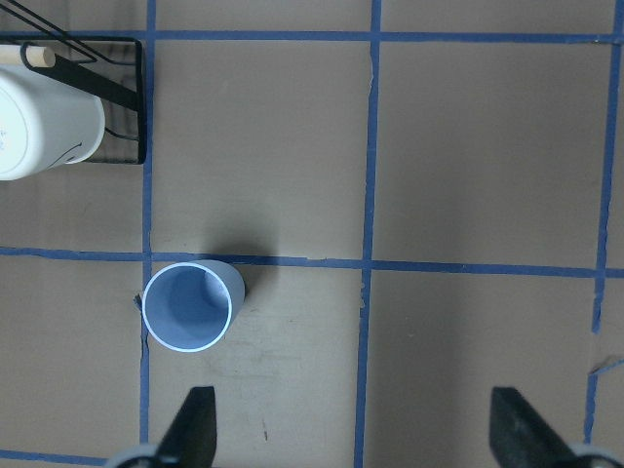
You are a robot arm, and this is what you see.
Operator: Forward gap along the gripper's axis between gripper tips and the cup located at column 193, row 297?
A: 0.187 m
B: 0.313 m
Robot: B
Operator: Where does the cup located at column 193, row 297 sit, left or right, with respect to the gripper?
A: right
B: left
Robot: B
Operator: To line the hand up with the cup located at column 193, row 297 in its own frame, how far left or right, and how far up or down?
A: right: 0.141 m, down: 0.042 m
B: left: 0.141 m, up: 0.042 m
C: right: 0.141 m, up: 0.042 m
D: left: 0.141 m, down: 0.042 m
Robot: D
